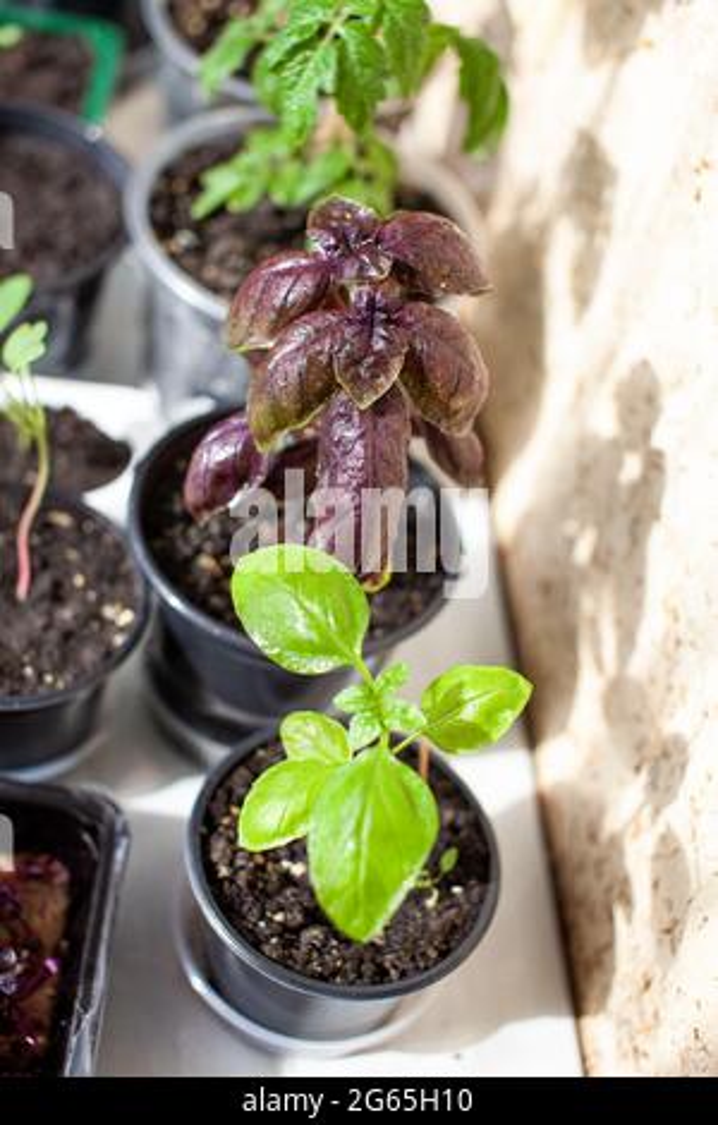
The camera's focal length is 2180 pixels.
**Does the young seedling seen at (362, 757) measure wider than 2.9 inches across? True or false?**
true

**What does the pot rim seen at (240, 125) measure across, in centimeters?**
The width of the pot rim seen at (240, 125) is 13 centimeters.

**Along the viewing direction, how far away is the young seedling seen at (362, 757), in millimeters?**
From the lens, the young seedling seen at (362, 757) is about 568 millimeters away.

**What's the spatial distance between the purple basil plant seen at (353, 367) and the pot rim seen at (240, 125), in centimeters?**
Measured point to point, the purple basil plant seen at (353, 367) and the pot rim seen at (240, 125) are 30 centimeters apart.

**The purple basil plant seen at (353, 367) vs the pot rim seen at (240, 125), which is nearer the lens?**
In the comparison between the purple basil plant seen at (353, 367) and the pot rim seen at (240, 125), the closer to the camera is the purple basil plant.

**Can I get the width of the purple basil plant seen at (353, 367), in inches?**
Width-wise, the purple basil plant seen at (353, 367) comes in at 4 inches.

